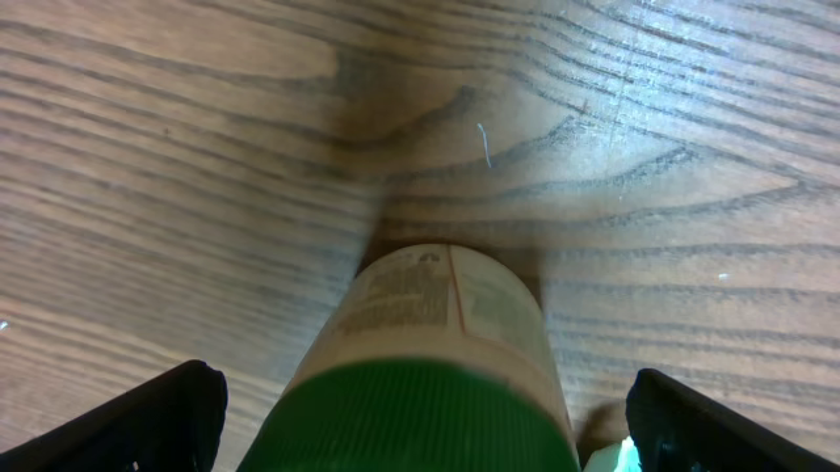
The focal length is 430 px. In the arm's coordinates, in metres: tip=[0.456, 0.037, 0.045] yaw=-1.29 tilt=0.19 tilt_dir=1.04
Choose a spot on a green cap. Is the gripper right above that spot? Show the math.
Green cap: at (391, 413)
Where the gripper would land: (437, 294)
Error right in the picture ≈ 0.001 m
Error up in the picture ≈ 0.016 m, after correcting for the viewing angle (in raw pixels, the point is below the landing spot)
Picture right, in the arm's axes = (cos(yaw), sin(yaw)) = (cos(-1.29), sin(-1.29)) = (0.277, -0.961)
Picture up, in the arm's axes = (-sin(yaw), cos(yaw)) = (0.961, 0.277)
Move = error right × picture right + error up × picture up = 0.001 × (0.277, -0.961) + 0.016 × (0.961, 0.277) = (0.016, 0.003) m
Target = tip + move = (0.456, 0.037) + (0.016, 0.003) = (0.472, 0.040) m
Distance to move = √(0.016² + 0.003²) = 0.016 m
Lined up (within 0.02 m)? 0.016 < 0.02, so yes
